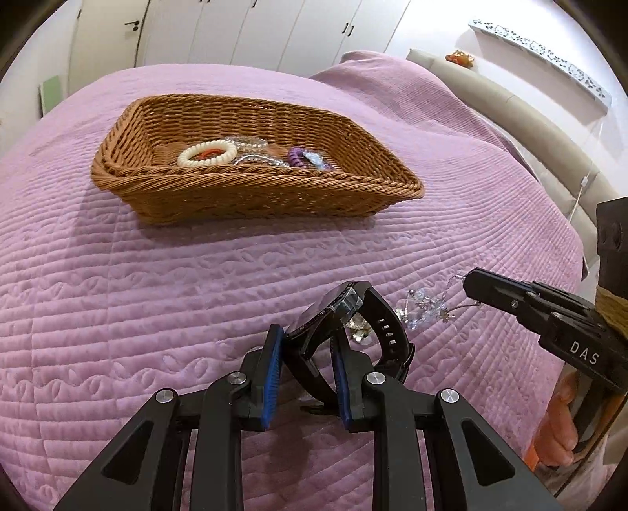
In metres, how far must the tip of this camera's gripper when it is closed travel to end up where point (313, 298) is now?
0.039

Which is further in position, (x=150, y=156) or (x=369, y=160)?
(x=369, y=160)

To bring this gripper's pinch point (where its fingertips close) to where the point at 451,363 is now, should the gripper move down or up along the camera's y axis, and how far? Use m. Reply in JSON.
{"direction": "down", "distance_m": 0.045}

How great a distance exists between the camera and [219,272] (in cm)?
15.5

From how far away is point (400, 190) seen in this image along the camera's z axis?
0.194 metres

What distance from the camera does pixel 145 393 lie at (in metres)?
0.092

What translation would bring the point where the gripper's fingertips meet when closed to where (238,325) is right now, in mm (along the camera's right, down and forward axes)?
(-41, -2, 5)

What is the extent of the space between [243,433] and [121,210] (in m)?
0.187

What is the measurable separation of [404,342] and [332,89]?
4.499 feet

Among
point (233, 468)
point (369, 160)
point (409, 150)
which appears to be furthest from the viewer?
point (409, 150)

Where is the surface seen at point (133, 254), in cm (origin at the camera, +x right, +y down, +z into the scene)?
(-12.2, -1.1, 13.7)

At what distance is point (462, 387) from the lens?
6.12 inches

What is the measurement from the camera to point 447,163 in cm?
54.9

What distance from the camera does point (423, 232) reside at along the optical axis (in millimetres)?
292

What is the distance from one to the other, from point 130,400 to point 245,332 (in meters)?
0.080

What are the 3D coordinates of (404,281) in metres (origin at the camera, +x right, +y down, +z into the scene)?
(0.088, 0.011, 0.213)

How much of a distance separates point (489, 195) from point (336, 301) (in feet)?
2.005

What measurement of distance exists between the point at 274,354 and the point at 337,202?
14.6 cm

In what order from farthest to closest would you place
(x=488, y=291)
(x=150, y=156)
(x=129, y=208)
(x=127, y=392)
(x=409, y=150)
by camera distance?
(x=409, y=150) → (x=150, y=156) → (x=129, y=208) → (x=488, y=291) → (x=127, y=392)

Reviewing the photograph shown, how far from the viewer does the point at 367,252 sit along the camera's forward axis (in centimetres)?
22.0

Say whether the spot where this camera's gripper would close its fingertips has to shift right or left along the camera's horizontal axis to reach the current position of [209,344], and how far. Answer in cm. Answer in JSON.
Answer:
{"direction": "left", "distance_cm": 5.5}

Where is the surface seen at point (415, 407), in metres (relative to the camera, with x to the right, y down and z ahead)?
(0.036, 0.046, 0.067)

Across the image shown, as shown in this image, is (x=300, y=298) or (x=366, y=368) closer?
(x=366, y=368)

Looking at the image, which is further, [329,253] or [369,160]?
[369,160]

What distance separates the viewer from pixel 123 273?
12.6cm

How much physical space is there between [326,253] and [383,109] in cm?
109.1

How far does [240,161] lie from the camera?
0.646 ft
